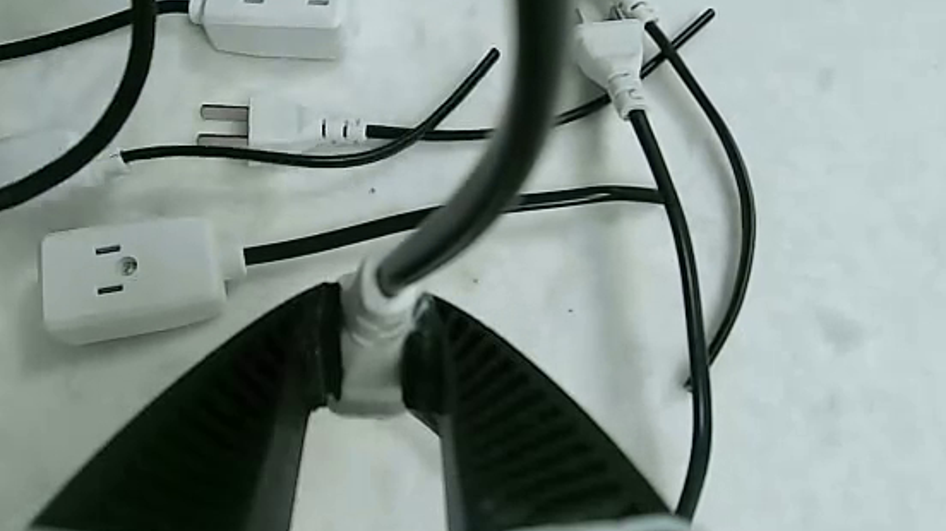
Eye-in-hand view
Compute the depth of the small white plug seen at (612, 43) in camera coordinates. Use a full sentence.
The small white plug seen at (612, 43) lies at roughly 0.246 m from the camera.
Give me the width of the small white plug seen at (612, 43), please. Use a full sentence.
A gripper closing on the small white plug seen at (612, 43) needs an opening of about 0.018 m.
